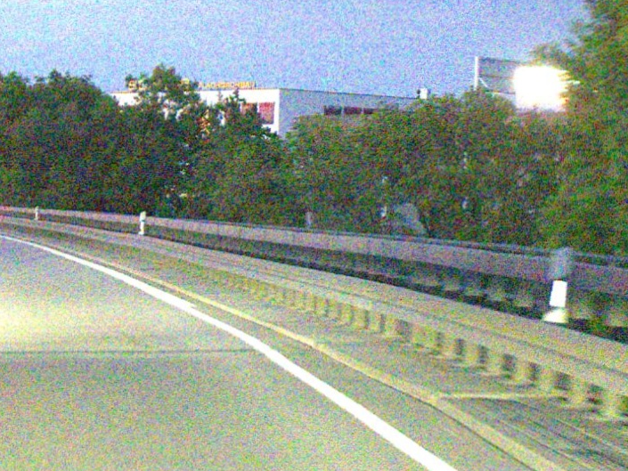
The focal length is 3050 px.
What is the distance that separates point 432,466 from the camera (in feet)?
60.2

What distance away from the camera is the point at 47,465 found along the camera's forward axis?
18035 mm

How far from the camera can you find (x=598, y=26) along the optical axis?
4256 cm

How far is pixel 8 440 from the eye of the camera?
20.1 metres

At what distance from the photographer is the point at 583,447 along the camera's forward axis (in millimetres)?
18859

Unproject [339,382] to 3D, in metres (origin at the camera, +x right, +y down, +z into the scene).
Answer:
(0.23, 1.26, 26.47)

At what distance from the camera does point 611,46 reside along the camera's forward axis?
42686mm

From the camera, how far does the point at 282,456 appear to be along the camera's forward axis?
19.0m

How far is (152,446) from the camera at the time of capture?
19.7 meters

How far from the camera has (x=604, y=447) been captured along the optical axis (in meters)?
18.8
